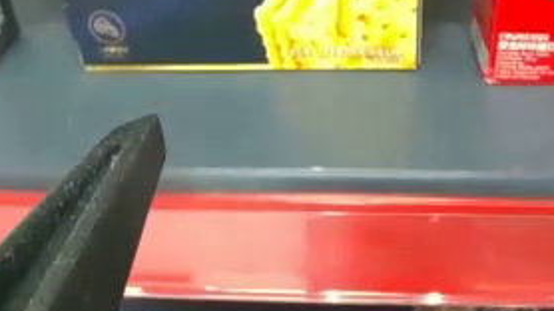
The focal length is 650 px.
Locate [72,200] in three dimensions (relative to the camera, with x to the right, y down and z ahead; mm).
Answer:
(-30, 7, 102)

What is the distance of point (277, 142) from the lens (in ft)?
0.862

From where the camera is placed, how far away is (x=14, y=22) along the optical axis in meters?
0.357

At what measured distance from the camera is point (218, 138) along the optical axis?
270 millimetres

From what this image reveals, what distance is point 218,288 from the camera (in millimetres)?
259

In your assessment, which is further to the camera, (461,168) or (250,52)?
(250,52)

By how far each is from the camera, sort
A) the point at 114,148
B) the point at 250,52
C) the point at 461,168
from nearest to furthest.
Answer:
1. the point at 114,148
2. the point at 461,168
3. the point at 250,52

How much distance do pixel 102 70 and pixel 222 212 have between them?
0.375ft

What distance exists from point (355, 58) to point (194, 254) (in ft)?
0.373

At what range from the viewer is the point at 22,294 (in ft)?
0.290

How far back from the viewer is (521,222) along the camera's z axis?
23.1cm

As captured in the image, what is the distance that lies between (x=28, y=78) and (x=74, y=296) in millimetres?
259

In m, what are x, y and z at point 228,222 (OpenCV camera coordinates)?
(-0.017, 0.025, 0.249)

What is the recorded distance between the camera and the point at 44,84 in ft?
1.057

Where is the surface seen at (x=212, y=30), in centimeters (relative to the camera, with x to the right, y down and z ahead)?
(-2.7, -5.5, 29.8)

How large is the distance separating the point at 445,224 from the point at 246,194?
0.077 meters

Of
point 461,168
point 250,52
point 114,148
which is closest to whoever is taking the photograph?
point 114,148

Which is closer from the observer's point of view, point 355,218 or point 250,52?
point 355,218

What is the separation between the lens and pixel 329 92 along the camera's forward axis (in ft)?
0.948

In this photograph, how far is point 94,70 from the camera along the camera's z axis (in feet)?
1.062

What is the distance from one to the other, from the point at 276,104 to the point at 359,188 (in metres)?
0.062

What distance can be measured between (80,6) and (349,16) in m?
0.120

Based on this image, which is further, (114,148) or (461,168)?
(461,168)
